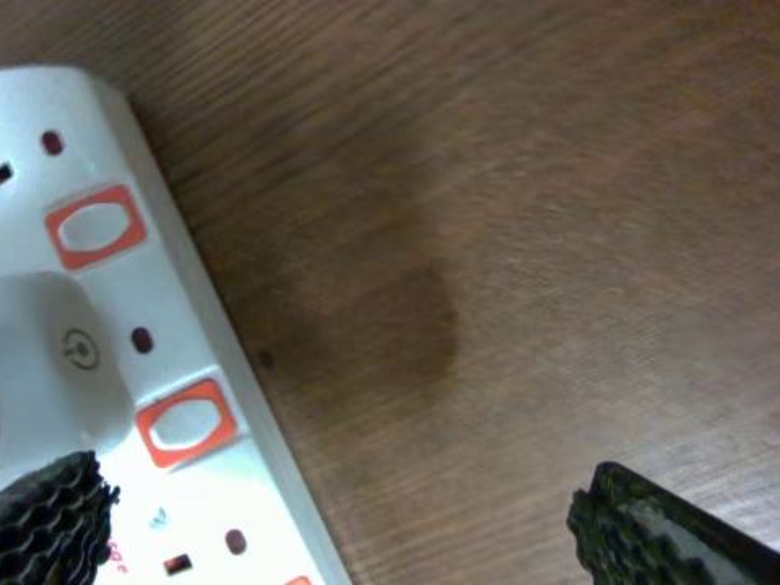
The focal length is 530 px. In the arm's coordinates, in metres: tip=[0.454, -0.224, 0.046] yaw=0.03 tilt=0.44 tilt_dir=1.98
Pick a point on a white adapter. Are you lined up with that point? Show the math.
White adapter: pixel (38, 407)
Going straight down, the gripper lands at: (380, 414)
Offset right in the picture ~ -0.059 m
Offset up in the picture ~ 0.012 m
Picture right, in the arm's axes = (cos(yaw), sin(yaw)) = (cos(0.03), sin(0.03)) = (1.000, 0.030)
Picture up, in the arm's axes = (-sin(yaw), cos(yaw)) = (-0.030, 1.000)
Move = offset right * picture right + offset up * picture up = -0.059 * (1.000, 0.030) + 0.012 * (-0.030, 1.000) = (-0.059, 0.010) m
New position = tip + move = (0.454, -0.224) + (-0.059, 0.010) = (0.395, -0.214) m
Distance to move = sqrt((-0.059)**2 + 0.010**2) = 0.060 m
Lined up (within 0.02 m)? 0.060 >= 0.02, so no
